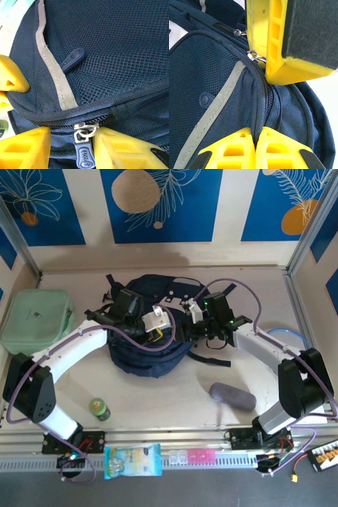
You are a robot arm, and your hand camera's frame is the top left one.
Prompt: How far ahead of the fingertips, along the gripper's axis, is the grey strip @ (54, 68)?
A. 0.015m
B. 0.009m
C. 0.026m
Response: C.

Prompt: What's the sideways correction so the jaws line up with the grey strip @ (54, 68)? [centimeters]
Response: left: 1.3cm

